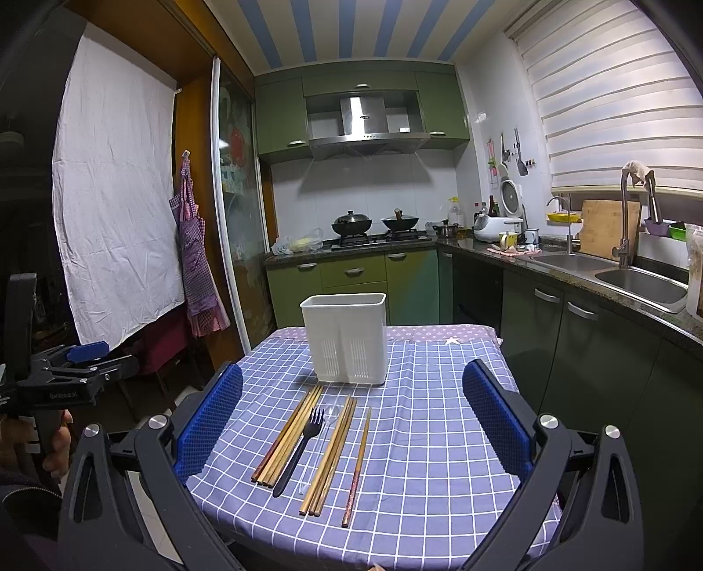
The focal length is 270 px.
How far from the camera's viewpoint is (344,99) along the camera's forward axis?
1847mm

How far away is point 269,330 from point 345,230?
95.4 cm

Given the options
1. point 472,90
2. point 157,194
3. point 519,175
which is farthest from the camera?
point 472,90

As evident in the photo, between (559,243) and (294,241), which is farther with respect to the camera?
(294,241)

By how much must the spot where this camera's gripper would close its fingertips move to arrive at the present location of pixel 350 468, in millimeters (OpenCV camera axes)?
(1, 192, 165)

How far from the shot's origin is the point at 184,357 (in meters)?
1.474

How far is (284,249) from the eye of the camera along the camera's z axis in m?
2.131

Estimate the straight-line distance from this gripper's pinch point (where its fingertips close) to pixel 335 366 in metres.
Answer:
0.372

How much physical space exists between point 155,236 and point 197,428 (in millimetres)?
1421

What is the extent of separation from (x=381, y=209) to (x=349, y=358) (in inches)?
82.58

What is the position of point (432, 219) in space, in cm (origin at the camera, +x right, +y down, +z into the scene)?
(77.3, -65.9, 239.2)

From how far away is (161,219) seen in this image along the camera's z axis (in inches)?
45.13

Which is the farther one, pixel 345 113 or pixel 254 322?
pixel 345 113

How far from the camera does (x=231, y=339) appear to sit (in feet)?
4.948

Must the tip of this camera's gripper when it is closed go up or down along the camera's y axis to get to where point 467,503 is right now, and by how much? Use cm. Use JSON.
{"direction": "down", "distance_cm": 19.9}

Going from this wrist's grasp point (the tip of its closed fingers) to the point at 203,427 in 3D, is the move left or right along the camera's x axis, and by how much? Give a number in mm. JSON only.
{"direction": "left", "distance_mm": 53}

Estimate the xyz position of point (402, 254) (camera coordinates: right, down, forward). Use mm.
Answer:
(384, -257, 1932)

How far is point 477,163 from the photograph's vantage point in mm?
1873

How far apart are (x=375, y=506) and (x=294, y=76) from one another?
2.518m

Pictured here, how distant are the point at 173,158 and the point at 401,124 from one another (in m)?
1.973

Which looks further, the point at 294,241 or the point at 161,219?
the point at 294,241

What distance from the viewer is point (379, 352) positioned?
1.494ft

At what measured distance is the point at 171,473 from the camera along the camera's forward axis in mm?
47

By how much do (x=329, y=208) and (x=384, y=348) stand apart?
2074 mm

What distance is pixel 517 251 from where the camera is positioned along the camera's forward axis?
3.645 feet

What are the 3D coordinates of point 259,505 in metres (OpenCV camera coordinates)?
(-0.108, 0.257, 0.234)

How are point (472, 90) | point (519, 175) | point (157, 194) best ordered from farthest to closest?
point (472, 90)
point (519, 175)
point (157, 194)
